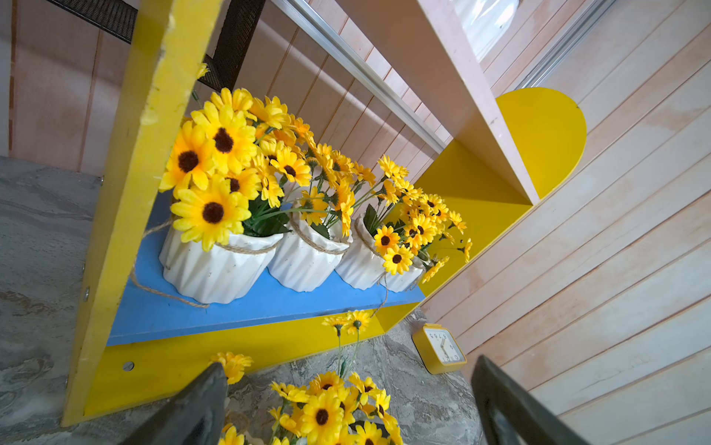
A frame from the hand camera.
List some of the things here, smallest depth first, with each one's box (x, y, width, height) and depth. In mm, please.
yellow artificial flower: [159, 121, 56, 77]; 133 mm
yellow artificial flower: [170, 176, 81, 75]; 135 mm
yellow artificial flower: [191, 102, 66, 71]; 151 mm
yellow artificial flower: [226, 168, 36, 32]; 158 mm
yellow artificial flower: [250, 96, 41, 33]; 187 mm
white flower pot: [159, 227, 124, 77]; 206 mm
yellow artificial flower: [270, 146, 41, 41]; 208 mm
yellow artificial flower: [300, 187, 28, 39]; 240 mm
white flower pot: [268, 217, 82, 75]; 275 mm
yellow artificial flower: [383, 246, 31, 29]; 301 mm
yellow artificial flower: [374, 226, 26, 29]; 320 mm
yellow artificial flower: [347, 310, 24, 24]; 337 mm
white flower pot: [336, 215, 49, 75]; 365 mm
white flower pot: [379, 257, 46, 35]; 428 mm
yellow alarm clock: [412, 323, 55, 51]; 610 mm

